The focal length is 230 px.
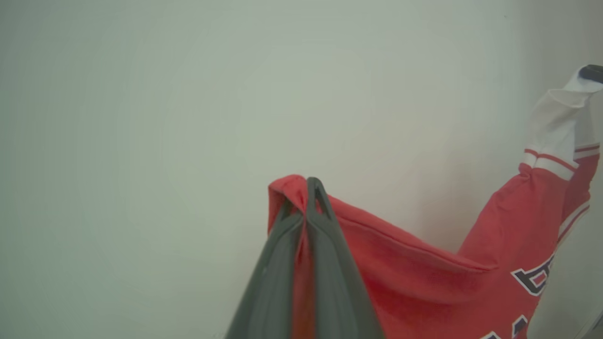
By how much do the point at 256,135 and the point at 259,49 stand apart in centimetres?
12.9

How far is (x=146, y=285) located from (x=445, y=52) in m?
0.60

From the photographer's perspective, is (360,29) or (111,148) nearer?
(111,148)

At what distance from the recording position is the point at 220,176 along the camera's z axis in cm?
23.8

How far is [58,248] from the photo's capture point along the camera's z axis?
7.06 inches

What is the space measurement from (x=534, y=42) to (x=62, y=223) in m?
0.97

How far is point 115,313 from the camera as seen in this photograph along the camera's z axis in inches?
7.66

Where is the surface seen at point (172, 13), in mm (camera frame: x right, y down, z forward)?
(-179, -227, 301)

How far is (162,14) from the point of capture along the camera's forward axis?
0.982 ft

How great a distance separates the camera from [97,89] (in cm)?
29.4

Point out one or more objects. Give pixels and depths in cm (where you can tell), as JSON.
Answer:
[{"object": "red garment", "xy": [423, 283]}, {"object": "pale wall", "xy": [142, 117], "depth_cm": 29.5}, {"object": "white sleeve", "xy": [555, 127]}]

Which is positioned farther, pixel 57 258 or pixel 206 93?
pixel 206 93

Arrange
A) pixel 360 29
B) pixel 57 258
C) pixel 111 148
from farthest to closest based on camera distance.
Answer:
pixel 360 29
pixel 111 148
pixel 57 258

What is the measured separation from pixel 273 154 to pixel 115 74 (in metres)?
0.24

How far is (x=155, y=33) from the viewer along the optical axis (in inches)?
11.72

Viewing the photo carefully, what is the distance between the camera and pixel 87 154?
27.8 cm

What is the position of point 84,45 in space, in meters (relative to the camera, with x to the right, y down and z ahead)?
(-0.300, -0.183, 0.293)

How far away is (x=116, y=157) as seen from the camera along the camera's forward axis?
27.9 cm
